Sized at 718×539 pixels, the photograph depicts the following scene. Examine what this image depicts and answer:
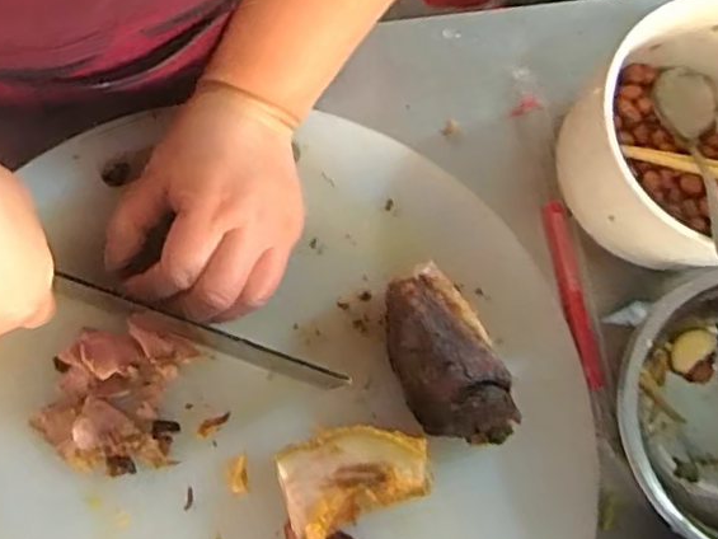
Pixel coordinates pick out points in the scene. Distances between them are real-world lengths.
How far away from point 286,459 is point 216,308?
8.5 cm

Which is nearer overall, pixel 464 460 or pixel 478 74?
pixel 464 460

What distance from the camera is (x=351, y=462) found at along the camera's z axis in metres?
0.367

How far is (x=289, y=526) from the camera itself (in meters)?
0.383

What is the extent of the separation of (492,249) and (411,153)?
0.073 metres

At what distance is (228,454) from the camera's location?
15.23 inches

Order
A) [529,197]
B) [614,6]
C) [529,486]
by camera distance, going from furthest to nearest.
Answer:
1. [614,6]
2. [529,197]
3. [529,486]

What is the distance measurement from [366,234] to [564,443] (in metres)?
0.155

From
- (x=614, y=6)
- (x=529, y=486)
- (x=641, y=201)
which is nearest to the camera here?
(x=641, y=201)

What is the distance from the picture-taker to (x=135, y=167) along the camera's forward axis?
42.6cm

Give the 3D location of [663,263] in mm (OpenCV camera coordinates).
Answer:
(160, -3, 411)

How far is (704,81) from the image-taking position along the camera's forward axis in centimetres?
45.4

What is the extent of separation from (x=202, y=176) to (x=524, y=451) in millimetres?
225

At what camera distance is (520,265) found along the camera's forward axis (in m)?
0.440

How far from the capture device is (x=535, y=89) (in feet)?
1.527

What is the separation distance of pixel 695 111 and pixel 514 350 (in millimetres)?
176

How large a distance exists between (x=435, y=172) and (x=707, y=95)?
0.541ft

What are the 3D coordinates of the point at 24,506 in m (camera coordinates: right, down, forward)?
(-0.174, 0.123, 0.368)

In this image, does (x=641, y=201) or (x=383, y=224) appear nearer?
(x=641, y=201)

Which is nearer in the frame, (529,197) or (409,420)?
(409,420)

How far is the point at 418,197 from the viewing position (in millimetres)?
432

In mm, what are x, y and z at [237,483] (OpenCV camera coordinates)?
(-64, 111, 380)

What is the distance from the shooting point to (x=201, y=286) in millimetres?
342
